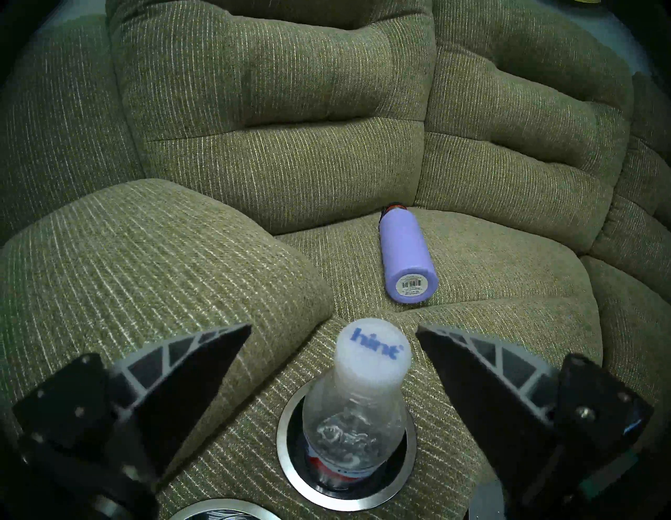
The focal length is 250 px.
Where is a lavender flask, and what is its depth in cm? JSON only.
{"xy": [404, 261], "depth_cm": 35.0}
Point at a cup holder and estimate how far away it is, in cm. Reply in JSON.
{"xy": [290, 468], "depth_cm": 16.4}
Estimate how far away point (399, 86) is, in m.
0.507
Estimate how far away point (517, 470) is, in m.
0.051
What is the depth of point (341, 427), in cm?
13.1
